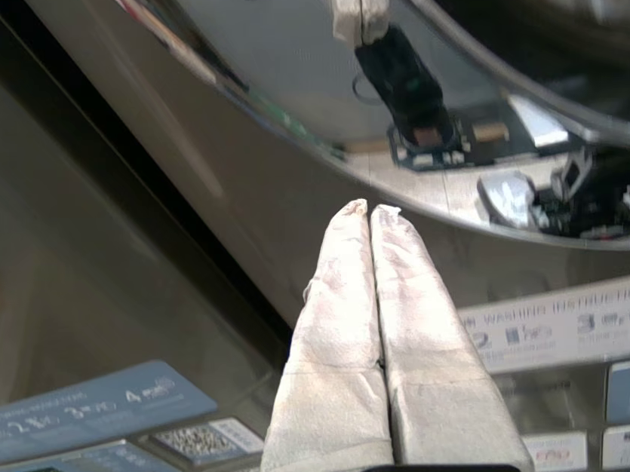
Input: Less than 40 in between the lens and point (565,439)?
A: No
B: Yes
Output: B
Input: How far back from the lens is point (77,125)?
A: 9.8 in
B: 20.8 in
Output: A
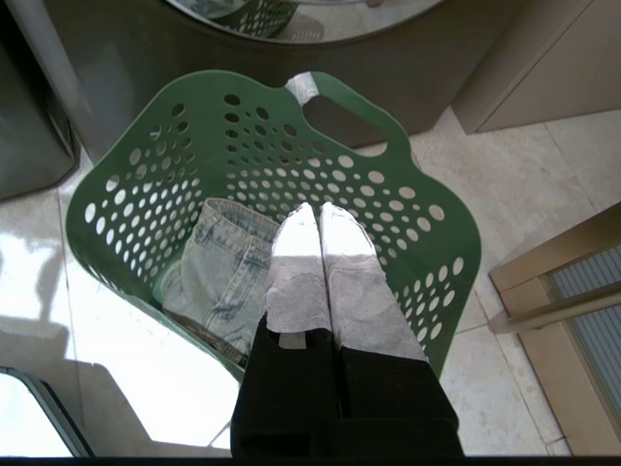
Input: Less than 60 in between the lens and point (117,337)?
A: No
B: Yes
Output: B
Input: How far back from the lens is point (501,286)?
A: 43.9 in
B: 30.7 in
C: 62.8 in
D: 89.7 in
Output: B
